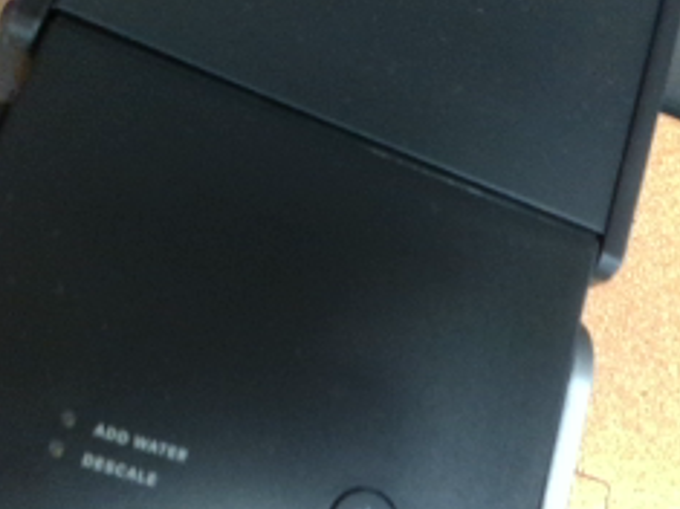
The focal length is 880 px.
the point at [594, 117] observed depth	17.5 centimeters
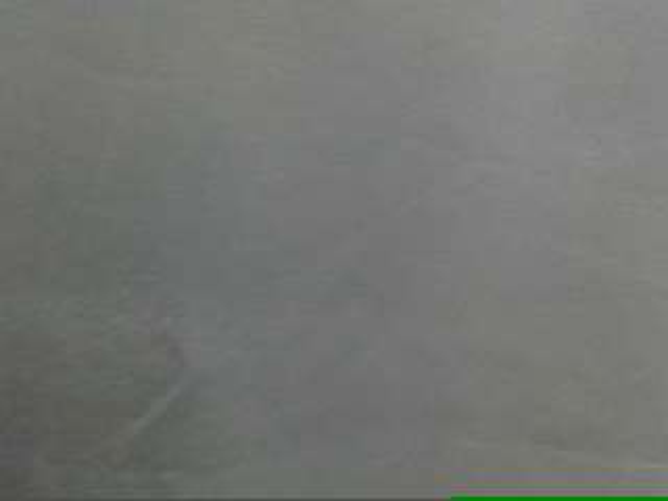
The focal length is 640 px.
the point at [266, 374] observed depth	25.9 centimeters
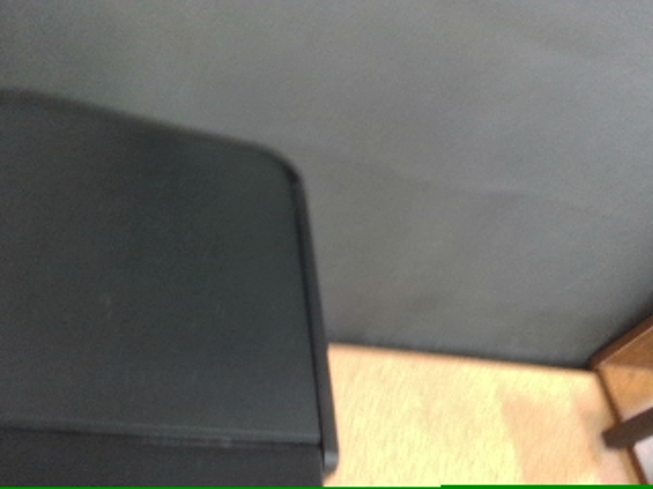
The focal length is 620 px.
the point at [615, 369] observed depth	72.1 centimeters
